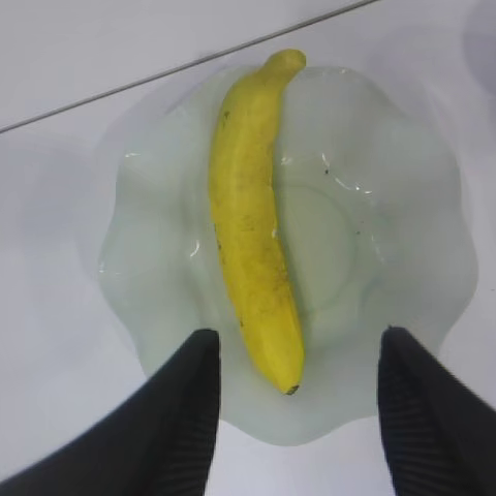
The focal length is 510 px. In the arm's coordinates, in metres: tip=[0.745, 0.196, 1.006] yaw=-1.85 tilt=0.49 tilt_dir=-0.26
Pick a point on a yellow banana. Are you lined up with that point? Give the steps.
Yellow banana: at (253, 228)
Going straight down, the gripper lands at: (297, 322)
Gap right in the image ≈ -0.027 m
Gap up in the image ≈ 0.058 m
Image right, in the arm's axes = (cos(yaw), sin(yaw)) = (cos(-1.85), sin(-1.85)) = (-0.276, -0.961)
Image up, in the arm's axes = (-sin(yaw), cos(yaw)) = (0.961, -0.276)
Move = gap right × image right + gap up × image up = -0.027 × (-0.276, -0.961) + 0.058 × (0.961, -0.276) = (0.063, 0.010) m
Target = tip + move = (0.745, 0.196) + (0.063, 0.010) = (0.808, 0.206) m
Distance to move = √(0.063² + 0.010²) = 0.064 m
Lined up (within 0.02 m)? 0.064 ≥ 0.02, so no
